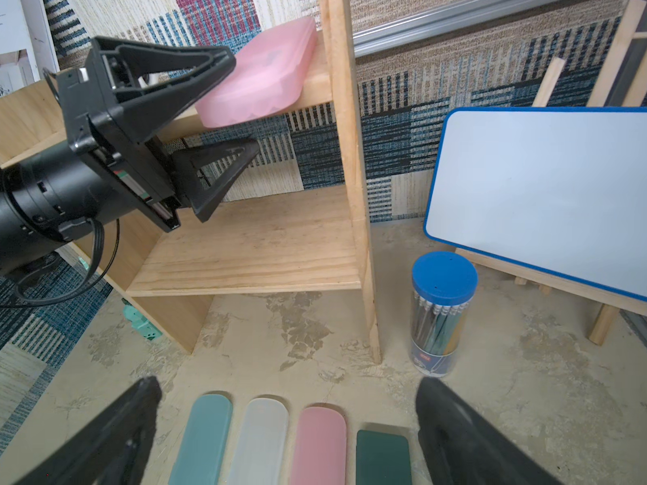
Distance of the floor pink case at [320, 443] from the gripper fingertips? No need to be exact. Tell me briefly.

Looks like 40cm.

